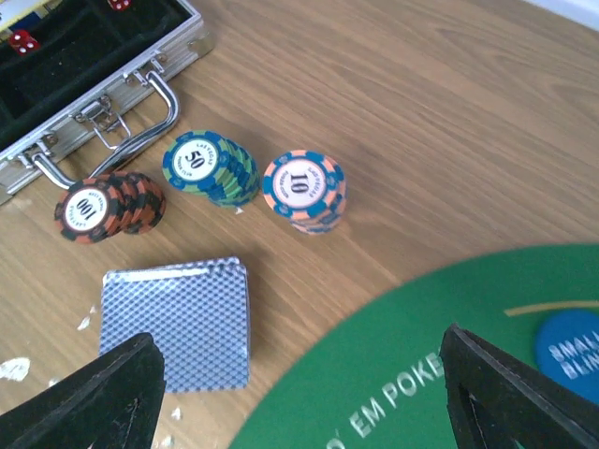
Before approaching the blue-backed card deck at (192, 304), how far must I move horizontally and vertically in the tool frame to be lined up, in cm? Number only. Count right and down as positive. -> -6.2, 5.9
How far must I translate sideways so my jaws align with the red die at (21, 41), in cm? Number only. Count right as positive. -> -22.2
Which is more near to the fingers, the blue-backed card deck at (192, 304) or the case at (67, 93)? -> blue-backed card deck
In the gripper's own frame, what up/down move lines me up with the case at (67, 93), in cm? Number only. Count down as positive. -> -4.4
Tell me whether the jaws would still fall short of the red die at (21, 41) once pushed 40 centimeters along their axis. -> no
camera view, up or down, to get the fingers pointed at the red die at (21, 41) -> up
